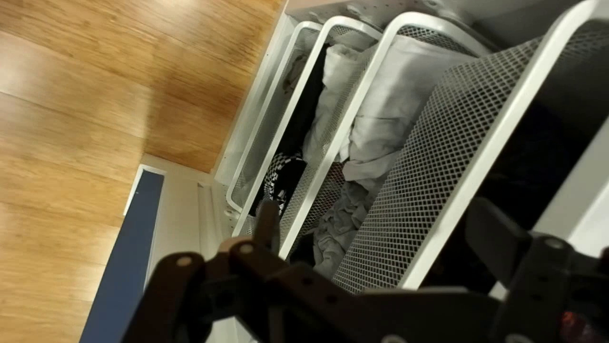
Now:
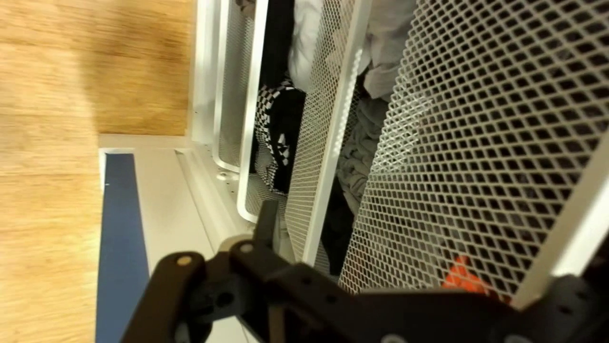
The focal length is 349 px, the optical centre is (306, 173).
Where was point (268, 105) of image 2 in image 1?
[279, 166]
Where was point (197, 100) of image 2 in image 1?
[229, 148]
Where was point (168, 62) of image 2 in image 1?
[217, 114]
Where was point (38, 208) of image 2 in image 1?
[71, 198]
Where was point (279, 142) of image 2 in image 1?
[279, 196]
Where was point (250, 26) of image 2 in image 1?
[285, 106]
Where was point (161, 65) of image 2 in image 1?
[211, 114]
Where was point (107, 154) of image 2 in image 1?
[144, 170]
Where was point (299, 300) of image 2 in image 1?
on the gripper
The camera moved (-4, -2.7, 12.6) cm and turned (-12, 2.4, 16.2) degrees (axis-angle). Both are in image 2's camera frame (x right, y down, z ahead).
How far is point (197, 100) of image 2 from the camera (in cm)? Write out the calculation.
In image 1: (229, 148)
Lens distortion: small
Without the rotation = (229, 148) rotated by (12, -2.4, -16.2) degrees = (196, 99)
Shift in x = 196 - 197 = -1 px, too small to triangulate
Estimated depth ≈ 76.7 cm
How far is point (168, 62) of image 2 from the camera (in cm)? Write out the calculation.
In image 1: (217, 114)
Lens distortion: small
Without the rotation = (217, 114) rotated by (12, -2.4, -16.2) degrees = (172, 67)
Shift in y = 67 - 62 = 5 px, too small to triangulate
Estimated depth ≈ 78.6 cm
